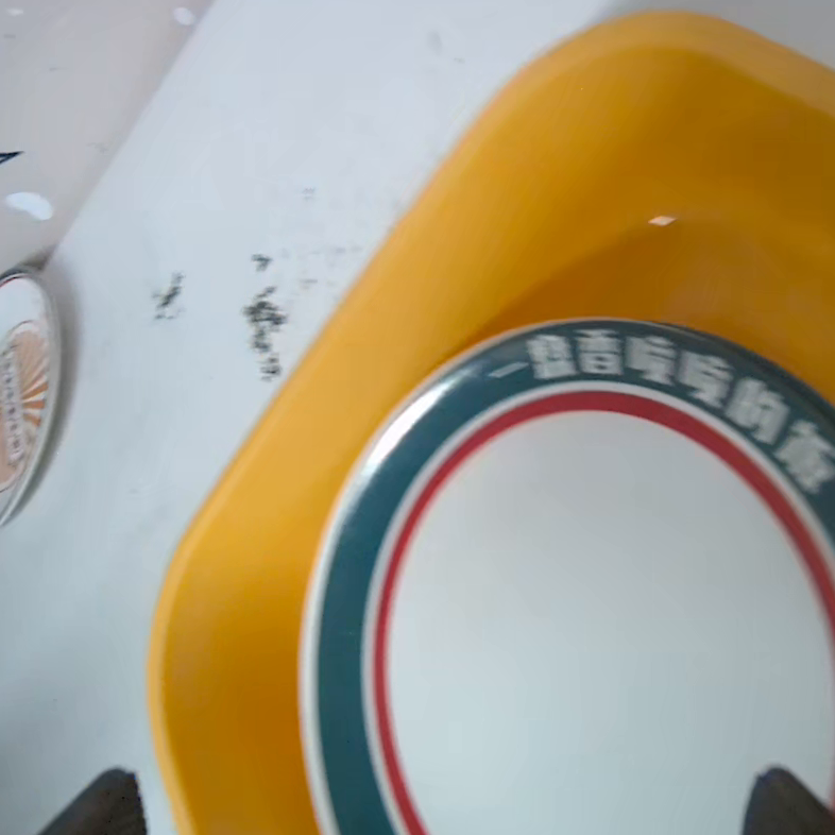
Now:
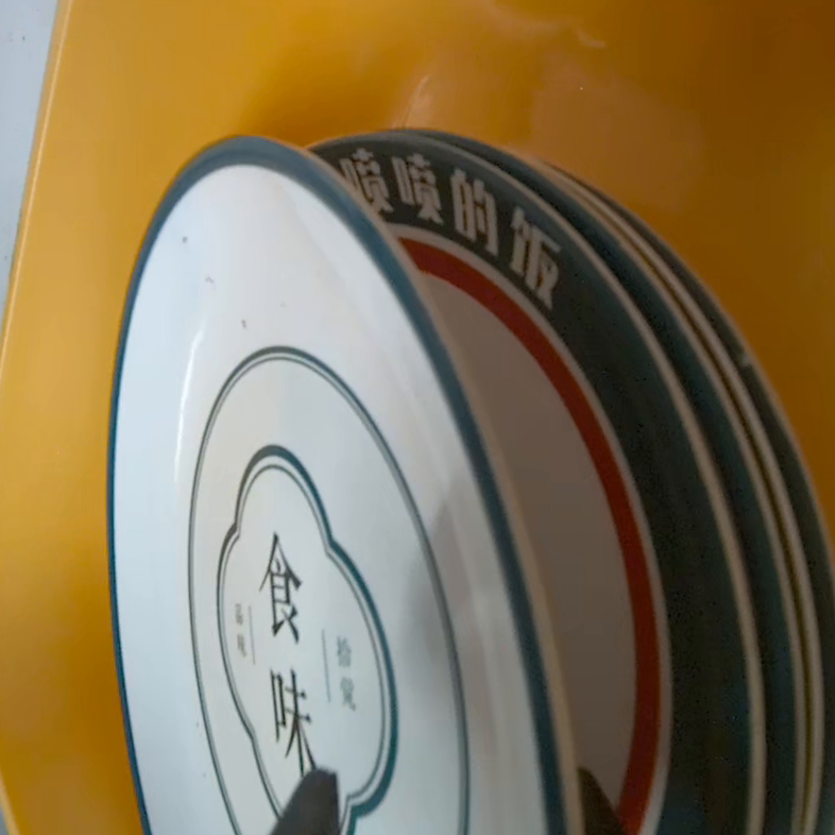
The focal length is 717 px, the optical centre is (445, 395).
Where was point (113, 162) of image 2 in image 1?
[432, 282]
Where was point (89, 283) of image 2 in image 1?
[371, 364]
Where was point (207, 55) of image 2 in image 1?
[531, 227]
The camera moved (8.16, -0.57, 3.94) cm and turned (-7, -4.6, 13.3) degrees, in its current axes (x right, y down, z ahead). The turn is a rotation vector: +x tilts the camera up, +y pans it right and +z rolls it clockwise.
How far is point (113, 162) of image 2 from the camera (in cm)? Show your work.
In image 1: (432, 282)
Lens distortion: small, but non-square pixels can throw off triangulation
Depth ≈ 16.9 cm
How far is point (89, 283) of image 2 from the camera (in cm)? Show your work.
In image 1: (371, 364)
Lens distortion: small
With the camera's turn undone = (371, 364) rotated by (7, 4.6, -13.3) degrees = (413, 288)
Parallax in x = 413 − 89 = 324 px
Pixels from centre = 413 − 445 = -32 px
Depth = (focal length × move right − pixels from centre × move ahead) ÷ parallax = (717 × 8.16 − (-32) × 3.94) ÷ 324 = (5850.72 − (-126.08)) ÷ 324 = 5976.8 ÷ 324 = 18.4 cm
